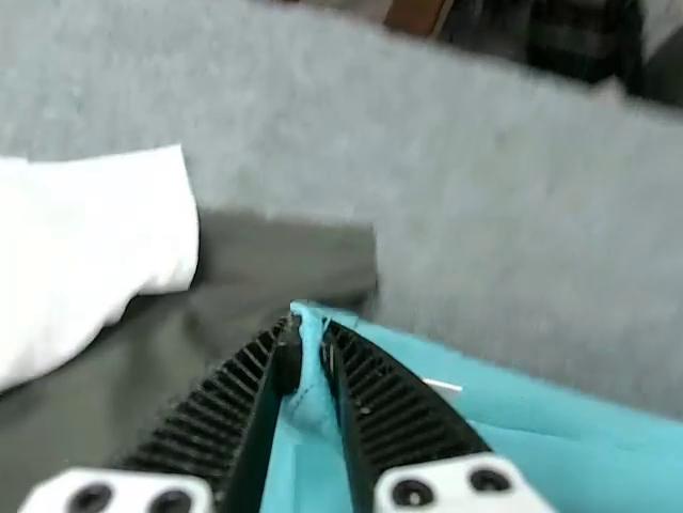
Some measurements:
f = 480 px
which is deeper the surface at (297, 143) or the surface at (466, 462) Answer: the surface at (297, 143)
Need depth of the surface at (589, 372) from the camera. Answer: 24.8 cm
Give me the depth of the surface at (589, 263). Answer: 26.9 cm
